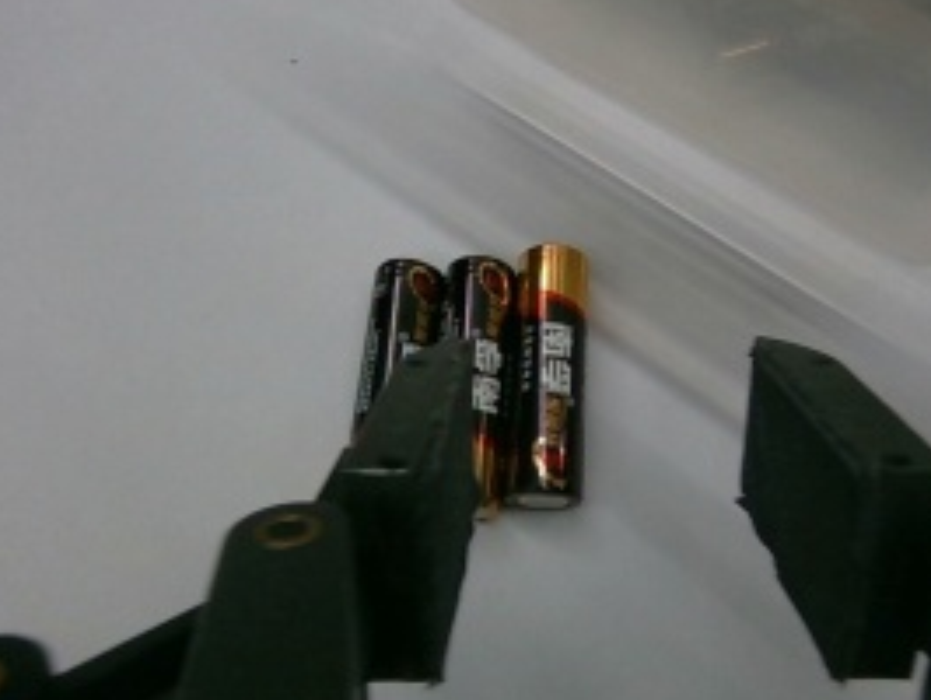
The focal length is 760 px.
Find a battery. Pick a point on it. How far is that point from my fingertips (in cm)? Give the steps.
Where the fingertips would meet: at (608, 397), depth: about 11.2 cm
Battery: at (547, 474), depth: about 13.4 cm
Ahead = object depth - fingertip depth = 13.4 - 11.2 = 2.2 cm
Right of the fingertips: about -0.9 cm
Down from the fingertips: about 1.5 cm
Distance = sqrt(ahead^2 + right^2 + down^2) = sqrt(2.2^2 + (-0.9)^2 + 1.5^2) = 2.8 cm
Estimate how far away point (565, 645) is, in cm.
13.0
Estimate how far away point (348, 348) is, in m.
0.16
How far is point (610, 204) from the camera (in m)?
0.17
